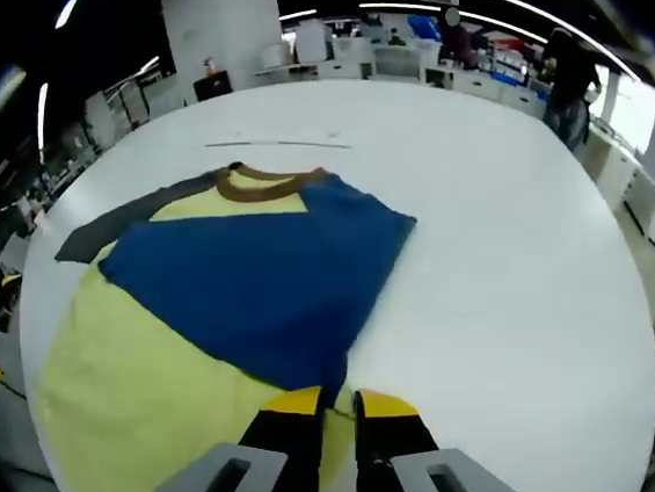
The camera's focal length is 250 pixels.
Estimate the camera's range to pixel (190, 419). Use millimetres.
101 mm
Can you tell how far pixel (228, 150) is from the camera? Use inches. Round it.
14 in
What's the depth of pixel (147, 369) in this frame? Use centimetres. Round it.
12 cm
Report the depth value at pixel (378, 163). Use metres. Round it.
0.27 m
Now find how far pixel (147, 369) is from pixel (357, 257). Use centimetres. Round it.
17 cm
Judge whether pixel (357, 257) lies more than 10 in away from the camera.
no
